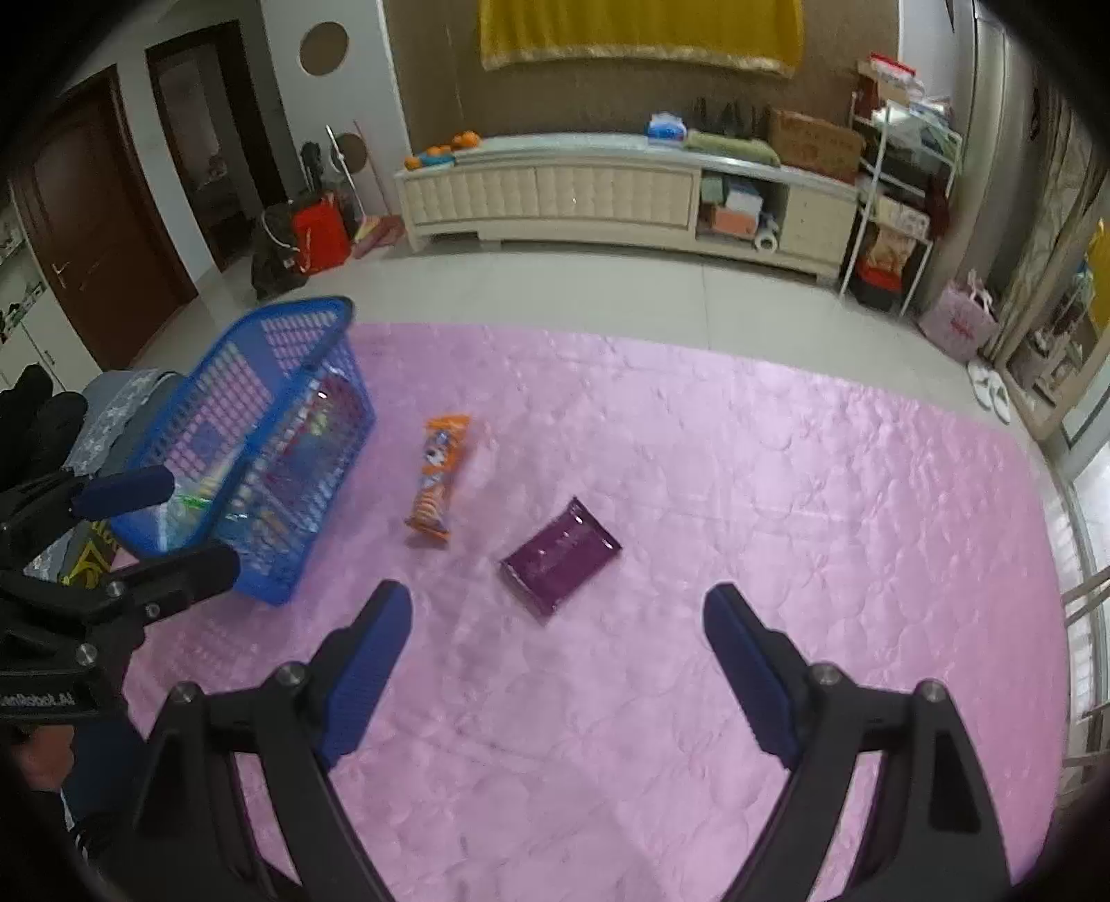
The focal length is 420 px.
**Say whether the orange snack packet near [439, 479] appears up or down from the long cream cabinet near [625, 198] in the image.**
Down

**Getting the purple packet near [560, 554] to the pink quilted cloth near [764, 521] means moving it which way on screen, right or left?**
Right

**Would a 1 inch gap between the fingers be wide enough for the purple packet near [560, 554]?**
No

